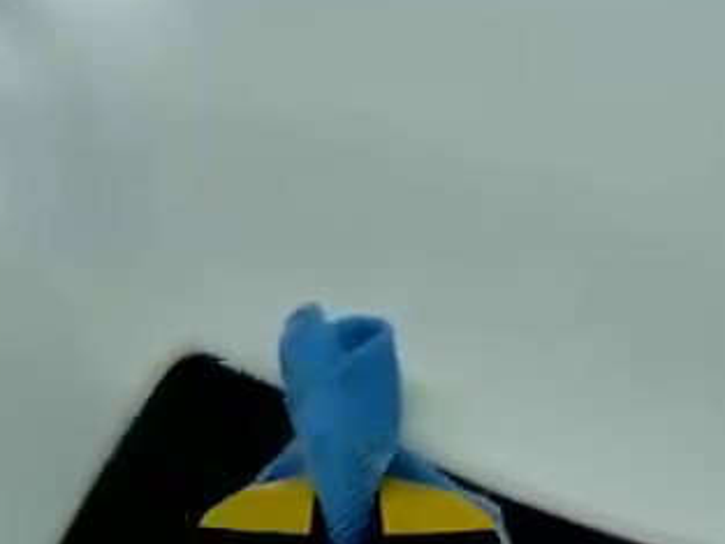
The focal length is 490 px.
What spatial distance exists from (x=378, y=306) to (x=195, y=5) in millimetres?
266

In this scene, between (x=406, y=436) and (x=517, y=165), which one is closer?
(x=406, y=436)

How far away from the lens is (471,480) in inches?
5.14

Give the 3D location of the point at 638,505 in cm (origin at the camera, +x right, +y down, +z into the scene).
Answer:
(8.6, 7.1, 12.1)

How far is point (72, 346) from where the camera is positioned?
0.573ft

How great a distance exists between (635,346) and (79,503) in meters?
0.198

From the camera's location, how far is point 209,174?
20.7 centimetres

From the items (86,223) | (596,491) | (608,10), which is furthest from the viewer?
(608,10)

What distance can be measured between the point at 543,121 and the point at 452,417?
5.17 inches

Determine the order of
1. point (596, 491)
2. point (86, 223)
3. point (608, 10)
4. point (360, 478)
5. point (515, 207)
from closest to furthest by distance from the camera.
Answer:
point (360, 478)
point (596, 491)
point (515, 207)
point (86, 223)
point (608, 10)

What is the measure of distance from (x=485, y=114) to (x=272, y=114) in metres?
0.098

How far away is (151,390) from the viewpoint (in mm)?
156

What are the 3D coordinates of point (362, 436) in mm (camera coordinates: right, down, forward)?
(0, 36, 102)

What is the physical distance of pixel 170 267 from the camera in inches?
7.32

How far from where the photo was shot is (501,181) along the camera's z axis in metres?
0.184

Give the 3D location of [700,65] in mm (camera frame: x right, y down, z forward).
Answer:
(188, -110, 204)

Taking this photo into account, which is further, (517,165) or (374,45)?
(374,45)

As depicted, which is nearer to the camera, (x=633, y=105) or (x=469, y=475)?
(x=469, y=475)

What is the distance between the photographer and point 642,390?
13.8cm

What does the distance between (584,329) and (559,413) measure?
0.097 ft

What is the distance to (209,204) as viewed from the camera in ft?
0.652

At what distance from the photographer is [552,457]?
5.26 inches

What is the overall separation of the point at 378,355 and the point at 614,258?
101 mm
